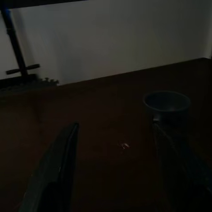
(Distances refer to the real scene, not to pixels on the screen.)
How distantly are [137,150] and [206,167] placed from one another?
0.833ft

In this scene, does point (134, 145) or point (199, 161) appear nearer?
point (199, 161)

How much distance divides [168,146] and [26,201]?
6.5 centimetres

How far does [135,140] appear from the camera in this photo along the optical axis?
0.34 meters

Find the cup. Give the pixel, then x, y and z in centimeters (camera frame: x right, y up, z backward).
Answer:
(167, 103), at (14.3, 0.6, -42.7)

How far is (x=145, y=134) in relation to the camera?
358mm

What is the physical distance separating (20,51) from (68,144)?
1333 mm

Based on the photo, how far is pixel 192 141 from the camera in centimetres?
33.6

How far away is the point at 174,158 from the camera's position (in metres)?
0.08

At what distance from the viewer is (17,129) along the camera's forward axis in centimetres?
41.2

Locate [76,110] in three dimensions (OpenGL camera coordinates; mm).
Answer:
(-80, -11, -472)

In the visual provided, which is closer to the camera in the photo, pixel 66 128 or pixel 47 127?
pixel 66 128

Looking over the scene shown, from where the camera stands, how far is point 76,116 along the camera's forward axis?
44.2 centimetres

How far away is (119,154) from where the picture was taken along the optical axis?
0.31 metres

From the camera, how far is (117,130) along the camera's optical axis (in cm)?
38.0

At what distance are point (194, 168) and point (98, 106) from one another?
1.354 feet

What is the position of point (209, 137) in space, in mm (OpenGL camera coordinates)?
(190, -59, -342)

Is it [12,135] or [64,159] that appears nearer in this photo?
[64,159]
